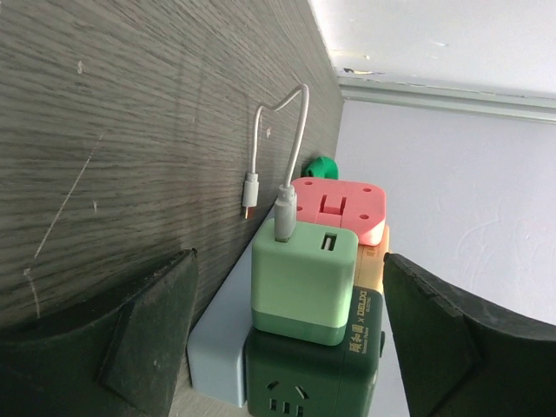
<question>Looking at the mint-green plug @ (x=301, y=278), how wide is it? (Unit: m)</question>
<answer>0.040 metres wide.</answer>
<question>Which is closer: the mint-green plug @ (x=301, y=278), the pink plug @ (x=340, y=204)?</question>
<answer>The mint-green plug is closest.</answer>
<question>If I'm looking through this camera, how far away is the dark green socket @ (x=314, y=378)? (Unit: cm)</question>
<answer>That's 15.8 centimetres.</answer>
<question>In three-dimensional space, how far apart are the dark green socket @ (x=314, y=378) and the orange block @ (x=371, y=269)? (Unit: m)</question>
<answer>Roughly 0.074 metres in a straight line.</answer>
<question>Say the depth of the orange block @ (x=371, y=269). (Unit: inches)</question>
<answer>Estimated at 8.3 inches.</answer>
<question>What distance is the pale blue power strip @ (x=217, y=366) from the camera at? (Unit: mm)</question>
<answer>Looks like 170 millimetres.</answer>
